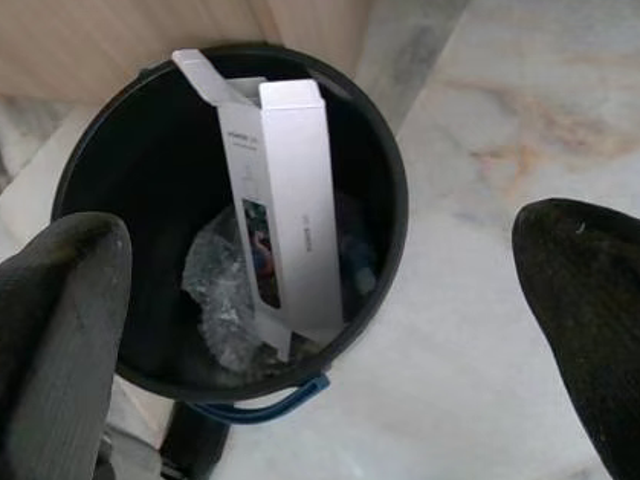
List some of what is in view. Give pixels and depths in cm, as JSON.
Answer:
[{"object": "long white box", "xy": [294, 202], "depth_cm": 55.4}]

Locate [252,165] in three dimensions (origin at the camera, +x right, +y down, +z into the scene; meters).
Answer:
(-0.061, -0.066, 0.538)

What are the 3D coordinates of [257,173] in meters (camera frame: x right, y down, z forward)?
(-0.058, -0.060, 0.541)

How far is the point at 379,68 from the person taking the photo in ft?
2.51

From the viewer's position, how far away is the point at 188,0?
1.418ft

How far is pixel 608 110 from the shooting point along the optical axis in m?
0.70

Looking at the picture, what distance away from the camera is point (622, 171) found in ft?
2.26

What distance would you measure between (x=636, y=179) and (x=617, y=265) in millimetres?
684

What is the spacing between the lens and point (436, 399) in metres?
0.67

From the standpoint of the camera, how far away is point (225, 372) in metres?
0.63

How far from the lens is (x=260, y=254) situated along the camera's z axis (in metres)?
0.61

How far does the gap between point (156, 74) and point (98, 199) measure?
5.11 inches

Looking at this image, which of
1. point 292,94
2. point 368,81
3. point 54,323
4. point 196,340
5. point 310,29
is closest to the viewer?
point 54,323

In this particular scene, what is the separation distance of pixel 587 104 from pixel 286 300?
0.41 metres

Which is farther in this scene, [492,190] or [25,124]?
[25,124]

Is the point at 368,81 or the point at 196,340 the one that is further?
the point at 368,81

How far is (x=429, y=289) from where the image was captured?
695 millimetres

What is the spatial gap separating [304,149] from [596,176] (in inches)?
14.21
